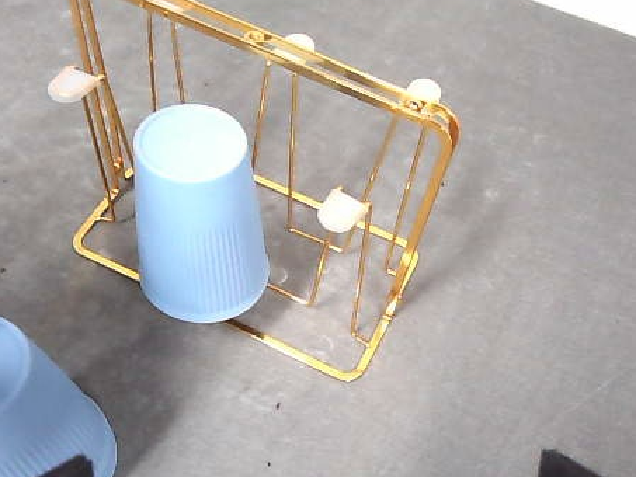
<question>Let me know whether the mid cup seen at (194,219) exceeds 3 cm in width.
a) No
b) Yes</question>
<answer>b) Yes</answer>
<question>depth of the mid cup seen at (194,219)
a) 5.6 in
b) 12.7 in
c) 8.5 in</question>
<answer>b) 12.7 in</answer>
